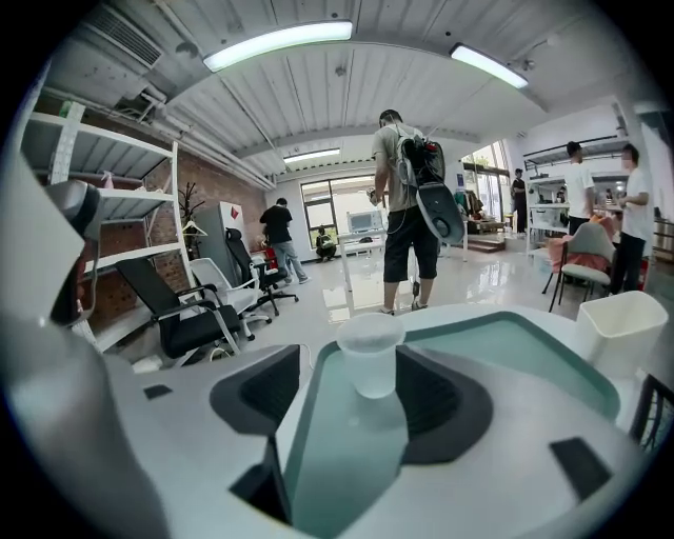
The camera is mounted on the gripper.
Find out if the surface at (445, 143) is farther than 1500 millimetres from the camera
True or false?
true
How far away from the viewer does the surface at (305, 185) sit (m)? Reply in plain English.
The depth of the surface at (305, 185) is 4.503 metres.
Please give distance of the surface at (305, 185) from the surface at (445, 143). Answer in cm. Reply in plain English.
From the surface at (305, 185) to the surface at (445, 143) it is 413.2 centimetres.
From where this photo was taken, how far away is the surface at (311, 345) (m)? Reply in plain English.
The z-distance from the camera to the surface at (311, 345) is 1.252 metres.
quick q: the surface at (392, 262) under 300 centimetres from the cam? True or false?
true
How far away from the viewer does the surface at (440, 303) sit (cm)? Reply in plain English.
From where the picture was taken, the surface at (440, 303) is about 153.3 centimetres away.
